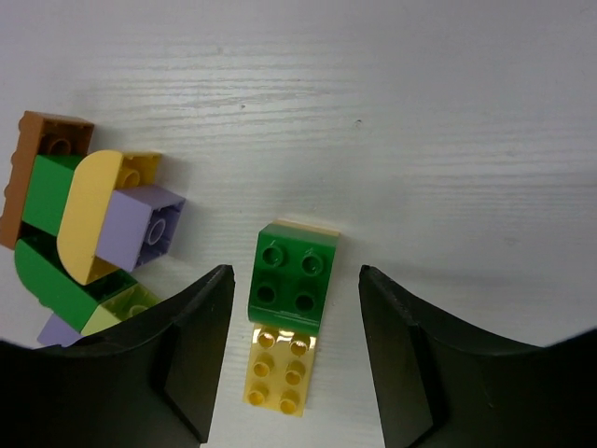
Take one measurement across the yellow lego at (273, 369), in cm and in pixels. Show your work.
Physical size: about 3.1 cm
Edge pixels: (248, 364), (309, 376)
Size in the image = sqrt((309 - 248)^2 + (376 - 364)^2) = 62 px
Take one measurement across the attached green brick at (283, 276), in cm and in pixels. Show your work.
Physical size: about 3.0 cm
Edge pixels: (253, 270), (327, 285)
Size in the image = sqrt((327 - 253)^2 + (285 - 270)^2) = 76 px
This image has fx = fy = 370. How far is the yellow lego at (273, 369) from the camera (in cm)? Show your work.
Depth = focal length * physical size / size in the image = 370 * 3.1 / 62 = 18.5 cm
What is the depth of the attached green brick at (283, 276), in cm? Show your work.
Depth = focal length * physical size / size in the image = 370 * 3.0 / 76 = 14.6 cm
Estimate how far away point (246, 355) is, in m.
0.190
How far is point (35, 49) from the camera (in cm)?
17.9
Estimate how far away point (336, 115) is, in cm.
16.2
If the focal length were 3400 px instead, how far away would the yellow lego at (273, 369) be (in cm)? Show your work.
Depth = focal length * physical size / size in the image = 3400 * 3.1 / 62 = 170.0 cm
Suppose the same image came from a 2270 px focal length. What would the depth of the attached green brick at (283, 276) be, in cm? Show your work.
Depth = focal length * physical size / size in the image = 2270 * 3.0 / 76 = 89.6 cm
